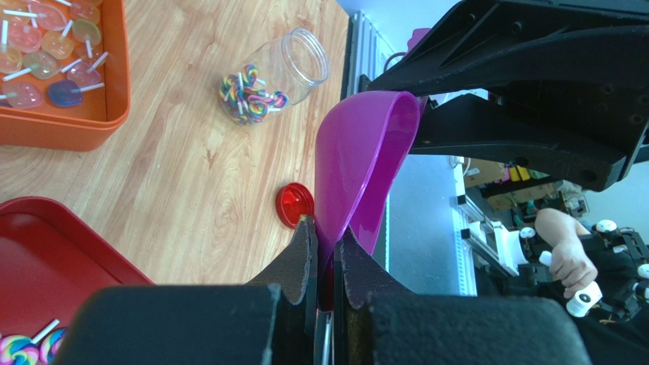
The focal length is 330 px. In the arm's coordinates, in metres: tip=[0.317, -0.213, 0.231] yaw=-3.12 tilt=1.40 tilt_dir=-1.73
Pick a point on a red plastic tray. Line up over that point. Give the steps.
Red plastic tray: pixel (59, 261)
Spot straight below the gripper: (144, 279)
Offset right in the image ~ -0.063 m
Offset up in the image ~ 0.004 m
Image right, in the arm's axes = (cos(yaw), sin(yaw)) = (cos(-3.12), sin(-3.12)) = (-1.000, -0.022)
Image up, in the arm's axes = (-sin(yaw), cos(yaw)) = (0.022, -1.000)
Move = offset right * image right + offset up * image up = -0.063 * (-1.000, -0.022) + 0.004 * (0.022, -1.000) = (0.063, -0.003) m
New position = tip + move = (0.317, -0.213) + (0.063, -0.003) = (0.380, -0.216) m
Distance to move = sqrt(0.063**2 + (-0.003)**2) = 0.063 m
Lined up already (within 0.02 m)? 0.063 >= 0.02, so no
